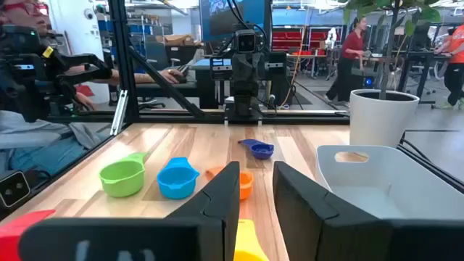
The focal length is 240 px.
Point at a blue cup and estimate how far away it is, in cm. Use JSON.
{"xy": [177, 176], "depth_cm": 43.2}
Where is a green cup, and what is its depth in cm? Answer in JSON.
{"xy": [121, 175], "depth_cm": 42.1}
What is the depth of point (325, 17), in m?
3.901
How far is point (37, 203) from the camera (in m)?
0.375
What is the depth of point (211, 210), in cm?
6.3
